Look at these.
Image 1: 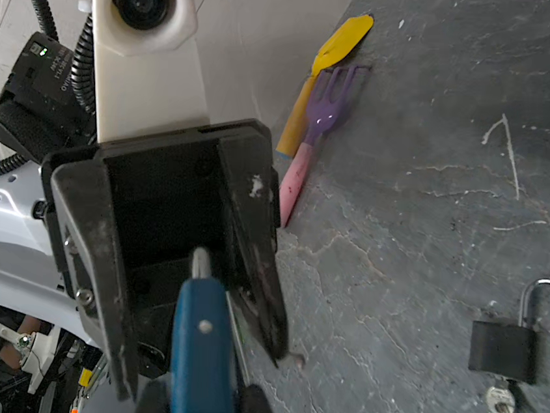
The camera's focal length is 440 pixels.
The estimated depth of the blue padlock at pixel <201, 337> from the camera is 8.9 cm.
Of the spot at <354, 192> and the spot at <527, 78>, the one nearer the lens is the spot at <527, 78>.
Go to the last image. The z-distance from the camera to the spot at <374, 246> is 41.8 cm.
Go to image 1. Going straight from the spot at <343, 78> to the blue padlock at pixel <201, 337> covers 49.5 cm.
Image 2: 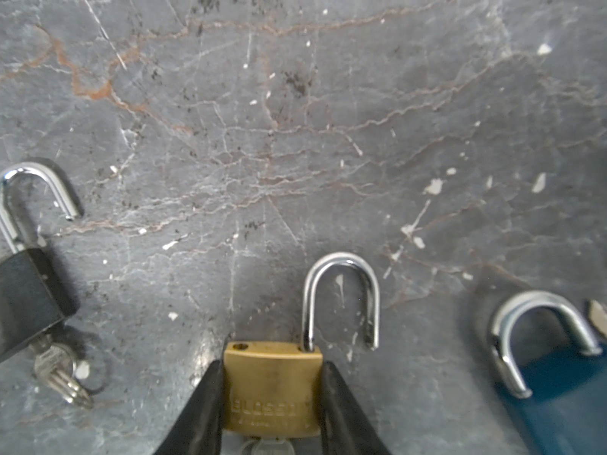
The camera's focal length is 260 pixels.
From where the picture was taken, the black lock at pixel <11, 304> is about 7.8 cm away.
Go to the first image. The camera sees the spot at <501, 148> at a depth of 35.2 cm.
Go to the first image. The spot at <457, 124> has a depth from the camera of 39.2 cm.
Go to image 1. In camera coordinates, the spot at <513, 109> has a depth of 35.5 cm.
